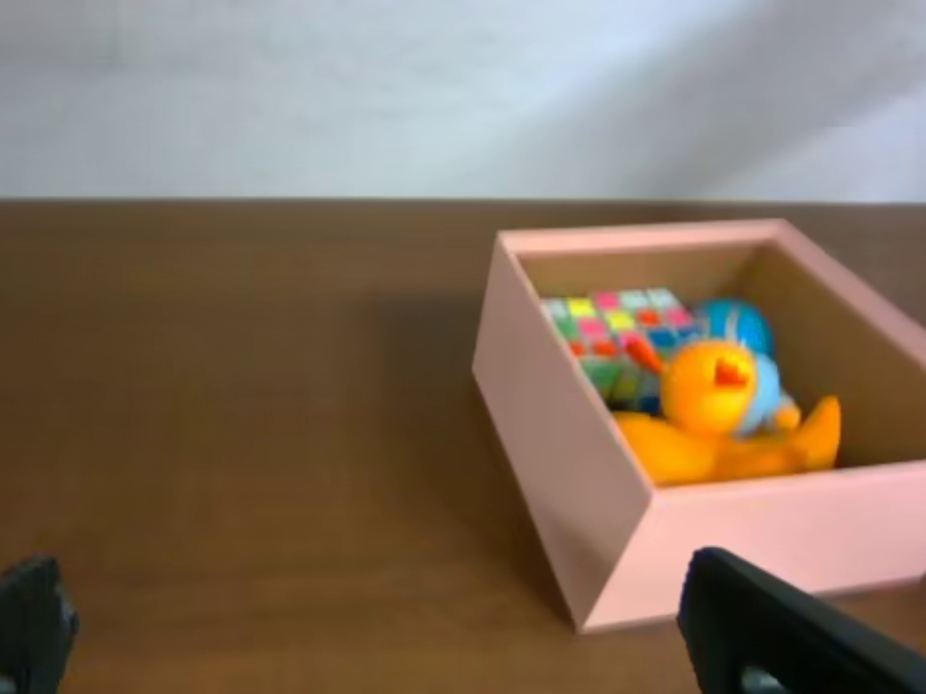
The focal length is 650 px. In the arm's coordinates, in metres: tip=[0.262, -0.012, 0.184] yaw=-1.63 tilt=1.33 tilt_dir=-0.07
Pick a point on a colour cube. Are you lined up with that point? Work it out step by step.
Colour cube: at (603, 318)
Going straight down, the gripper lands: below the picture
Gap right in the picture ~ 0.141 m
Gap up in the picture ~ 0.263 m
Picture right, in the arm's axes = (cos(yaw), sin(yaw)) = (cos(-1.63), sin(-1.63)) = (-0.059, -0.998)
Picture up, in the arm's axes = (-sin(yaw), cos(yaw)) = (0.998, -0.059)
Move = gap right * picture right + gap up * picture up = 0.141 * (-0.059, -0.998) + 0.263 * (0.998, -0.059) = (0.254, -0.156) m
Target = tip + move = (0.262, -0.012) + (0.254, -0.156) = (0.516, -0.168) m
Length of the move = sqrt(0.254**2 + (-0.156)**2) = 0.298 m
Lined up (within 0.02 m)? 0.298 >= 0.02, so no
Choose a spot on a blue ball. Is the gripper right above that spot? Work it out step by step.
Blue ball: at (730, 320)
Going straight down, the gripper lands: below the picture
Gap right in the picture ~ 0.218 m
Gap up in the picture ~ 0.261 m
Picture right, in the arm's axes = (cos(yaw), sin(yaw)) = (cos(-1.63), sin(-1.63)) = (-0.059, -0.998)
Picture up, in the arm's axes = (-sin(yaw), cos(yaw)) = (0.998, -0.059)
Move = gap right * picture right + gap up * picture up = 0.218 * (-0.059, -0.998) + 0.261 * (0.998, -0.059) = (0.248, -0.233) m
Target = tip + move = (0.262, -0.012) + (0.248, -0.233) = (0.510, -0.245) m
Length of the move = sqrt(0.248**2 + (-0.233)**2) = 0.340 m
Lined up (within 0.02 m)? 0.340 >= 0.02, so no
